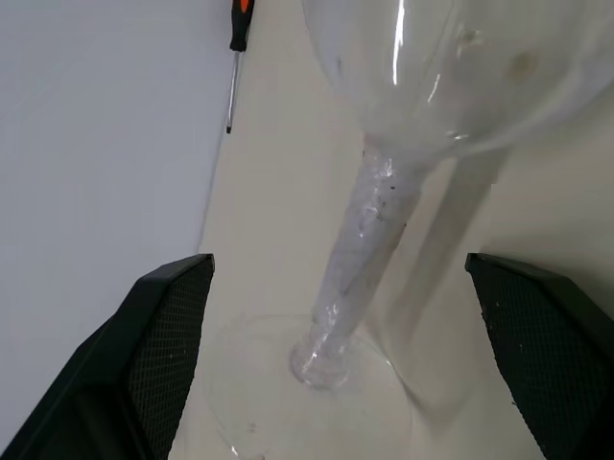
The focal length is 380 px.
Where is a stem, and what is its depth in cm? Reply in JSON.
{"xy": [385, 198], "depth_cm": 9.6}
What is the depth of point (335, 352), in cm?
14.5
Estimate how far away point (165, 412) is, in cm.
6.7
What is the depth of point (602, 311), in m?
0.066
